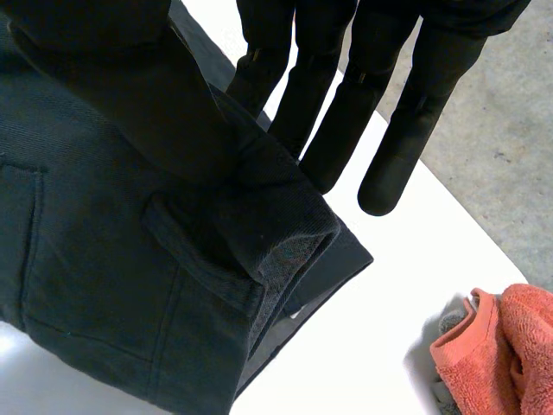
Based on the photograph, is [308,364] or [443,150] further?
[443,150]

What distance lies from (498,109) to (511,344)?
436 mm

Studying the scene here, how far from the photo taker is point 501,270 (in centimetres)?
58.5

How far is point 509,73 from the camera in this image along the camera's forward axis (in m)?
0.55

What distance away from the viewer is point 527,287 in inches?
14.32

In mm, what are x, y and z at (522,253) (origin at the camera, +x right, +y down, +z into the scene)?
(462, 91, 625)

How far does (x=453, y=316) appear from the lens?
1.073 ft

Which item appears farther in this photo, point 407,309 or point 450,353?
point 407,309

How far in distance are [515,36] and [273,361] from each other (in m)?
0.60

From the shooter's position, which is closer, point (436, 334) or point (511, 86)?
point (436, 334)

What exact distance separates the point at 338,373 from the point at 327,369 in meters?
0.01

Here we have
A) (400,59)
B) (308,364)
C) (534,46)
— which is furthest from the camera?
(400,59)

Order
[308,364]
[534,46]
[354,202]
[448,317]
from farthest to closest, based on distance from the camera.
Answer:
[534,46] > [354,202] > [448,317] > [308,364]

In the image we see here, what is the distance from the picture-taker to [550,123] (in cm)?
53.9

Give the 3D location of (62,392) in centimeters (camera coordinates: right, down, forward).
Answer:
(-11.1, 9.8, 17.7)

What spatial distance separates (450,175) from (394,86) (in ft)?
0.67

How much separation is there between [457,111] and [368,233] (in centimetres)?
35.4

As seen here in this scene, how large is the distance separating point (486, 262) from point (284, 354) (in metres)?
0.47

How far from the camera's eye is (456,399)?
27.1cm

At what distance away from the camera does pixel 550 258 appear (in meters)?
0.60

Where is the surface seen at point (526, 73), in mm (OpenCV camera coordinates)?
(402, -208, 536)

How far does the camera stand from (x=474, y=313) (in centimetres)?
32.7

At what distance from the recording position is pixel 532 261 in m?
0.62
